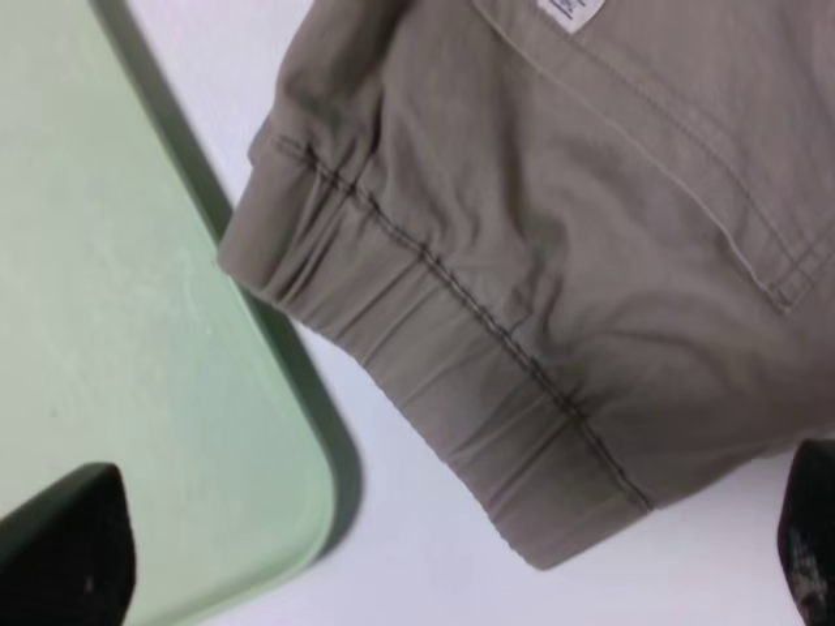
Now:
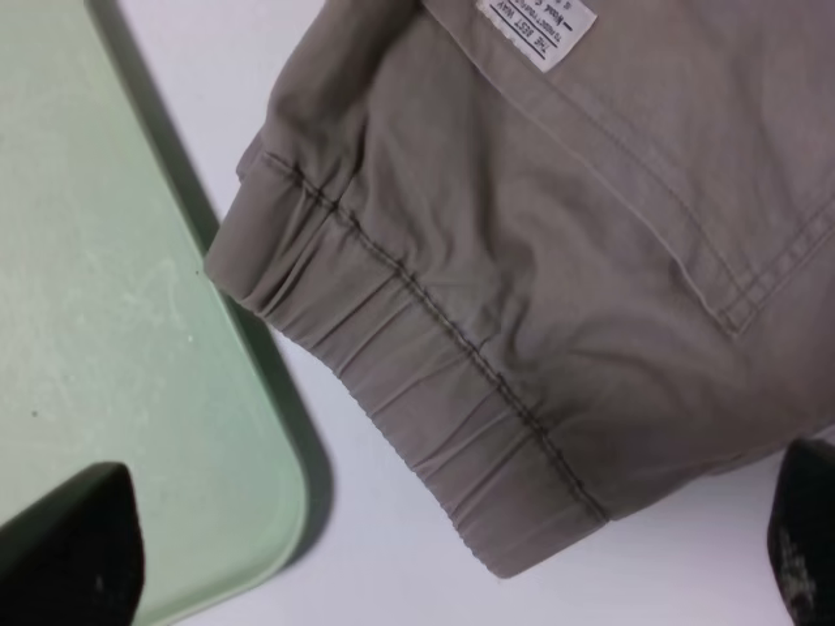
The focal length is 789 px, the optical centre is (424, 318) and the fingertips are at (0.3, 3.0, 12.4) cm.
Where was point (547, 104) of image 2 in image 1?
[576, 68]
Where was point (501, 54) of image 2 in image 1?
[525, 15]
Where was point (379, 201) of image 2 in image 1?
[398, 181]
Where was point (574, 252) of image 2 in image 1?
[610, 226]
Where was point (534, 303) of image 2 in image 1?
[568, 283]
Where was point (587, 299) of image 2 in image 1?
[626, 276]
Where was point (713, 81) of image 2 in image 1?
[758, 35]
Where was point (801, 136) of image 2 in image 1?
out of view
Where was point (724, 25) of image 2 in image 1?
out of view
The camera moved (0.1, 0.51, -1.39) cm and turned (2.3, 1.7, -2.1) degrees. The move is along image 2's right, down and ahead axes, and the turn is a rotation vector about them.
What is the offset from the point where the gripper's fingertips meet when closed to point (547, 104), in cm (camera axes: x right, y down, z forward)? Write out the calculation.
Same point in image 1: (576, 68)
Lens distortion: small, but the point shifts too little to triangulate reliably
Estimated depth ≈ 25.4 cm
Right of the camera = (x − centre x) × depth ÷ focal length = (547 − 424) × 25.4 ÷ 789 = 4.0 cm
Down from the camera = (y − centre y) × depth ÷ focal length = (104 − 318) × 25.4 ÷ 789 = -6.9 cm
Offset = (right, down, depth) − fingertips = (4.0, -6.9, 25.4) − (0.3, 3.0, 12.4) = (3.7, -9.9, 13.0) cm
Between the fingers? no
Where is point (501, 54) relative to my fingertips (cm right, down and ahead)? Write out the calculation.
Same point in image 1: (525, 15)
Lens distortion: small
Corrected for the turn = (525, 15) rotated by (-2.3, -1.7, 2.1) degrees = (510, 55)
Parallax in x = 510 − 501 = 9 px, too small to triangulate
Estimated depth ≈ 25.6 cm
Right of the camera = (x − centre x) × depth ÷ focal length = (501 − 424) × 25.6 ÷ 789 = 2.5 cm
Down from the camera = (y − centre y) × depth ÷ focal length = (54 − 318) × 25.6 ÷ 789 = -8.6 cm
Offset = (right, down, depth) − fingertips = (2.5, -8.6, 25.6) − (0.3, 3.0, 12.4) = (2.2, -11.6, 13.2) cm
Between the fingers? no
